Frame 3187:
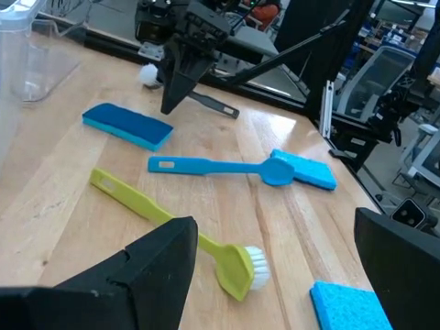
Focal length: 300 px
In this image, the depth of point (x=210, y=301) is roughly 23.9 cm.
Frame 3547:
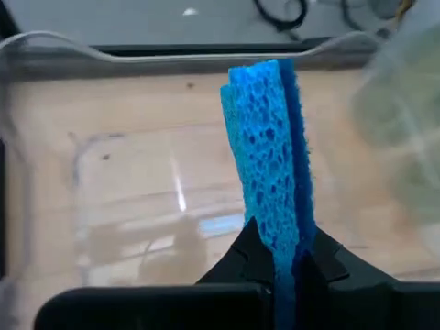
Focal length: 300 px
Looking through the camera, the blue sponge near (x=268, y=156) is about 7.3 cm away.
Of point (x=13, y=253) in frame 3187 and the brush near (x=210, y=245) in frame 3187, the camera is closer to point (x=13, y=253) in frame 3187.
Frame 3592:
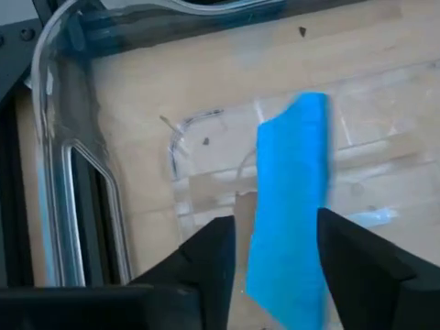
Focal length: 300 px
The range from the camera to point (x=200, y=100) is 19.6 cm.
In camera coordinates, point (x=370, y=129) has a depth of 18.2 cm.
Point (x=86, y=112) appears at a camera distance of 19.6 cm.
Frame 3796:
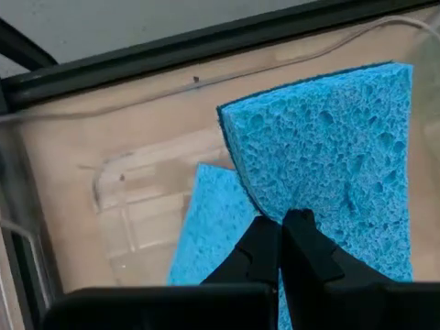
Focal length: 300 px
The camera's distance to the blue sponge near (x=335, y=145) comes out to 9.8 cm.
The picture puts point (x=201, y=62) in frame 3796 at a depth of 24.9 cm.
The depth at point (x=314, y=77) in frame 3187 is 74.1 cm.
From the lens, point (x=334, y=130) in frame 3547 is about 29.7 cm away.
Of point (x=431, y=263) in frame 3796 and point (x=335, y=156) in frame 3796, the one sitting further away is point (x=431, y=263) in frame 3796.
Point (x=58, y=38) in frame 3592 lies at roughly 18.2 cm from the camera.
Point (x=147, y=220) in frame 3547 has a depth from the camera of 23.6 cm.
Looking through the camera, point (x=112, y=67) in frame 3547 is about 26.6 cm away.
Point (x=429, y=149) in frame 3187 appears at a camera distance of 175.5 cm.
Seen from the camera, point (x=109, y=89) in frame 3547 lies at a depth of 26.6 cm.
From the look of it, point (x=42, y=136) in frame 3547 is 24.2 cm from the camera.
